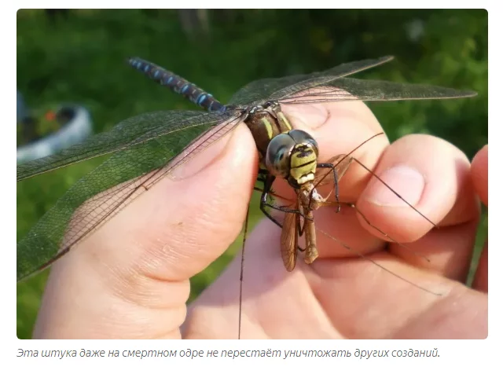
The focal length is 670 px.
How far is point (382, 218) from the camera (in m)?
0.113
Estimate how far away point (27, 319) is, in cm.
15.7
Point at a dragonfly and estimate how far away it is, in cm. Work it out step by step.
Pixel: (196, 135)
Endpoints: (20, 242), (472, 91)
Size in the image = √((472 - 20)² + (242 - 91)²) = 477 px
True size ≈ 7.6 cm
Distance = focal length · true size / size in the image = 670 · 7.6 / 477 = 10.7 cm
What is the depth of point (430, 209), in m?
0.115
